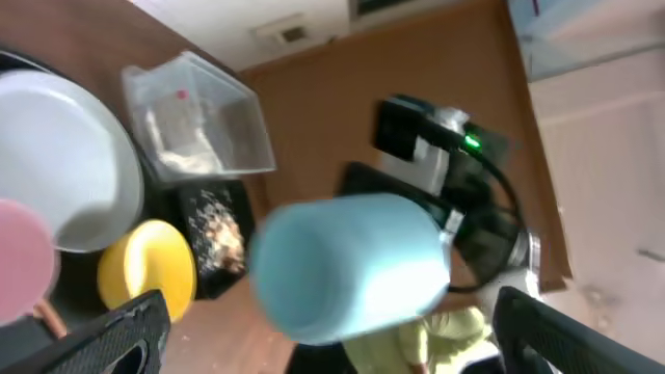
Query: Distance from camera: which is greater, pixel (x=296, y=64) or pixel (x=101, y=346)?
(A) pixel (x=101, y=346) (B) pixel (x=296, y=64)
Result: B
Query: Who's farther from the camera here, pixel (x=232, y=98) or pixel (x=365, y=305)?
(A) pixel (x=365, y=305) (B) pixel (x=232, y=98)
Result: B
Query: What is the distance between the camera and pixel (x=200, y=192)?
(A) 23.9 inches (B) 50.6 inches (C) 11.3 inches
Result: A
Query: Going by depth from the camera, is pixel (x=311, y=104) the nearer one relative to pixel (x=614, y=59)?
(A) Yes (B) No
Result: A
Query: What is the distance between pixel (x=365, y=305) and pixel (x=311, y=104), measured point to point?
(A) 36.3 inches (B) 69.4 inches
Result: A
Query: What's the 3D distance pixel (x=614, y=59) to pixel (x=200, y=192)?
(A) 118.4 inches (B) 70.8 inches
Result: A
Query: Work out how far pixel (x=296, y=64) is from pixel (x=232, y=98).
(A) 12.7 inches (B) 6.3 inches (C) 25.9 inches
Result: A
